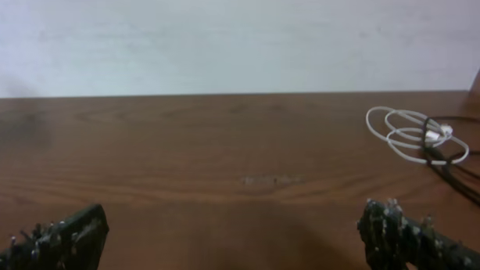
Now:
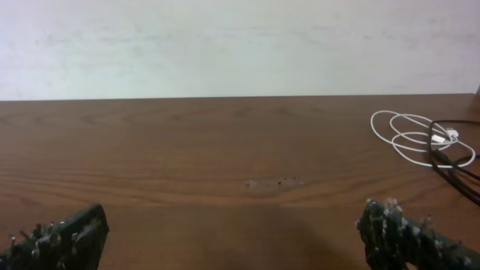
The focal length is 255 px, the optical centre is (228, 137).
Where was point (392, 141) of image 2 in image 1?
[388, 137]
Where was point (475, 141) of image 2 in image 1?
[469, 137]
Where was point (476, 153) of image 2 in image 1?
[470, 148]
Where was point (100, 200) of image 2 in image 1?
[96, 199]
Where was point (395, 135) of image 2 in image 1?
[391, 132]
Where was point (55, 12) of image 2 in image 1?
[48, 9]
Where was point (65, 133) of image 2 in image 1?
[60, 131]
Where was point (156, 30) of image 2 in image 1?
[151, 27]
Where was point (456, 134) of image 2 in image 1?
[450, 130]
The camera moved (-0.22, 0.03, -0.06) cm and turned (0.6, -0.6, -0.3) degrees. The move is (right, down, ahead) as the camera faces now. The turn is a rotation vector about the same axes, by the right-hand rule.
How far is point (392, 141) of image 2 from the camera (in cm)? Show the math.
Match in image 1: (388, 137)
Lens distortion: small
Without the rotation = (388, 137) rotated by (-0.6, 0.6, 0.3) degrees = (392, 141)
Parallax in x = 392 - 392 = 0 px, too small to triangulate
Depth ≈ 42.9 cm
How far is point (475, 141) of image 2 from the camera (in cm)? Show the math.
Match in image 1: (469, 137)
Lens distortion: small
Without the rotation = (469, 137) rotated by (-0.6, 0.6, 0.3) degrees = (474, 141)
Parallax in x = 474 - 475 = -1 px, too small to triangulate
Depth ≈ 42.2 cm
